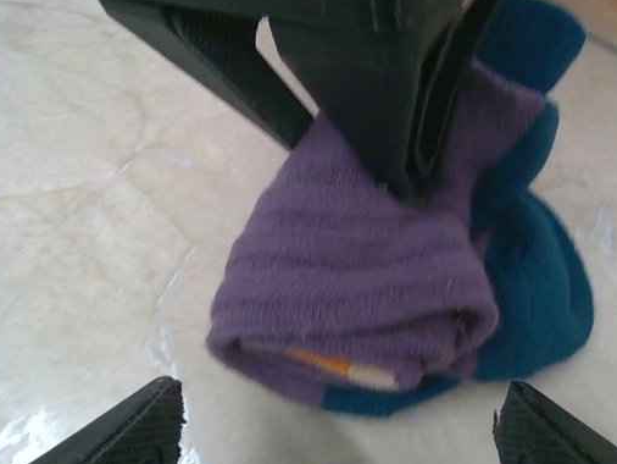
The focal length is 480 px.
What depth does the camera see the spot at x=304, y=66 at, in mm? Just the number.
70
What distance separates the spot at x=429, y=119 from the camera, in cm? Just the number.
11
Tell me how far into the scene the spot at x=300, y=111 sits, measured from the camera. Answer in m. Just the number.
0.11
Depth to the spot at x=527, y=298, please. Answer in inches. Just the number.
5
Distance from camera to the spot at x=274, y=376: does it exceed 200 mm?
no
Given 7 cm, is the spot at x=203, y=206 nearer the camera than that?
no
